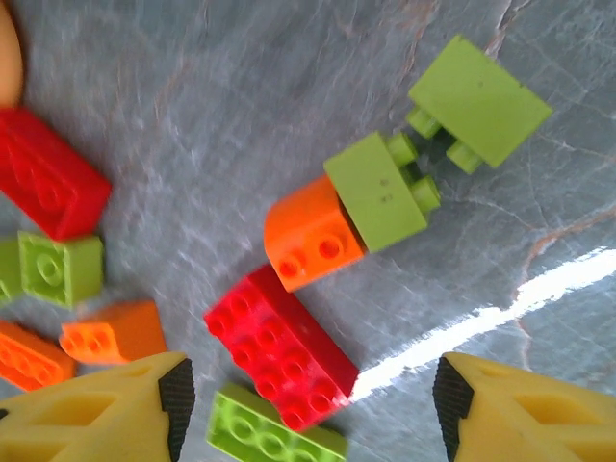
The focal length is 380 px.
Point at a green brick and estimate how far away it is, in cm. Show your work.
Pixel: (465, 95)
Endpoints: (426, 71), (516, 146)
Size in the image = √((516 - 426)² + (146 - 71)²) = 117 px
True size ≈ 3.1 cm
Distance from the camera = focal length × true size / size in the image = 380 × 3.1 / 117 = 10.1 cm
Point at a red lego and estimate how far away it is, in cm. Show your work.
Pixel: (300, 371)
Endpoints: (231, 290), (334, 411)
Size in the image = √((334 - 231)² + (411 - 290)²) = 159 px
True size ≈ 6.2 cm
Distance from the camera = focal length × true size / size in the image = 380 × 6.2 / 159 = 14.8 cm
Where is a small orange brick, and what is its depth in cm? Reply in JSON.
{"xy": [122, 334], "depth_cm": 17.2}
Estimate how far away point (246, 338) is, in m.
0.155
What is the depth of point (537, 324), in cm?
13.3
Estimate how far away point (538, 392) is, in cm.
7.0
